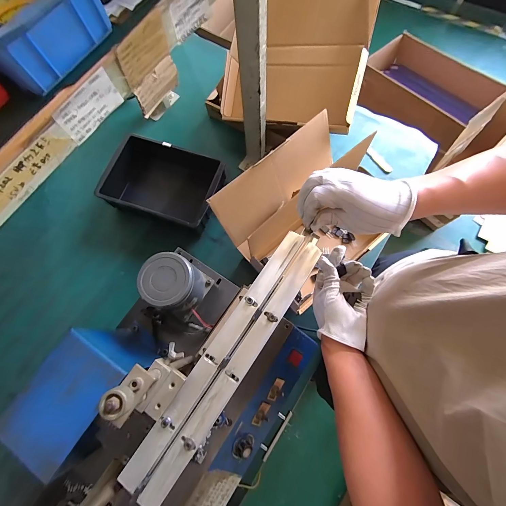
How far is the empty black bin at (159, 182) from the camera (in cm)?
71.2
